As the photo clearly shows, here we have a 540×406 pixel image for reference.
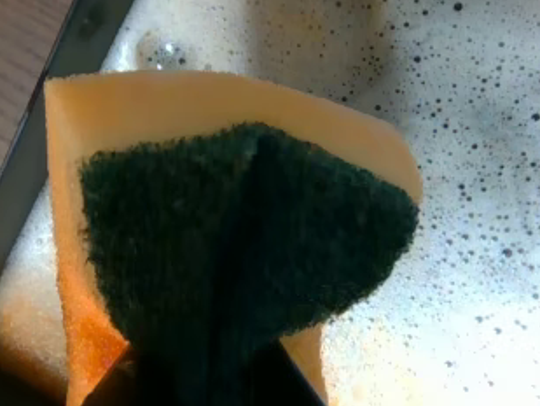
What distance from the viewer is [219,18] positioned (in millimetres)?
159

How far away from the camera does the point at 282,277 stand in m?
0.081

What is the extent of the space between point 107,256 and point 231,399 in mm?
27

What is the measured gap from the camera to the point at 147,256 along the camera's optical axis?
74 mm

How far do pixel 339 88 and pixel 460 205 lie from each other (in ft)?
0.163

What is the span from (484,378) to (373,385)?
0.116ft

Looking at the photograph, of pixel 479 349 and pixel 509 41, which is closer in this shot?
pixel 509 41

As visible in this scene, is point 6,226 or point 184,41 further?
point 6,226

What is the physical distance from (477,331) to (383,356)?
30 mm

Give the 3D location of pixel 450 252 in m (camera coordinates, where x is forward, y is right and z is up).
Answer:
(0.180, 0.054, -0.015)

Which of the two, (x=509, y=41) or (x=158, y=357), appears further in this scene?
(x=509, y=41)

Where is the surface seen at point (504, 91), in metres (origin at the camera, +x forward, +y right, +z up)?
(0.163, 0.064, 0.031)

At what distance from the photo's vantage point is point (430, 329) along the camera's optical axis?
0.191 meters

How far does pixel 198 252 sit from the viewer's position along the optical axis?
0.076m

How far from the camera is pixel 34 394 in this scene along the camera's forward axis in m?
0.209

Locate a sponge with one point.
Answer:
[226, 240]

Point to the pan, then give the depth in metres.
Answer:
(514, 74), 0.161 metres

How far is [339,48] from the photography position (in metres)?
0.163

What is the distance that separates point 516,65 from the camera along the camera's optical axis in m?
0.160
